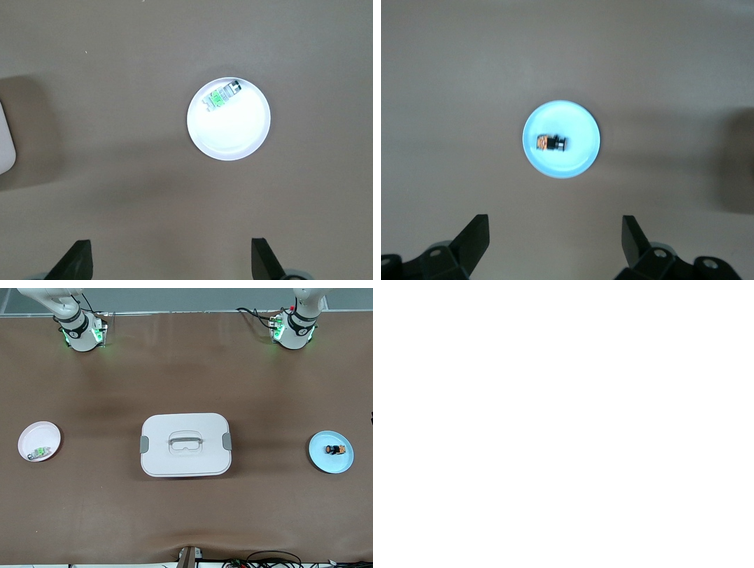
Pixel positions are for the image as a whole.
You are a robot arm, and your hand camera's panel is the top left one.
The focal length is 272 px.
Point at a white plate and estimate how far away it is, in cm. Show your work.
Location: (233, 134)
Endpoints: (186, 119), (270, 119)
Apparent size = 270 - 186 = 84 px
True size ~ 18.5 cm
Distance = focal length * true size / apparent size = 272 * 18.5 / 84 = 59.9 cm
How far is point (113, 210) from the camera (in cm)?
66.2
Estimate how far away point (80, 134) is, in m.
0.630
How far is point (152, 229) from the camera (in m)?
0.668
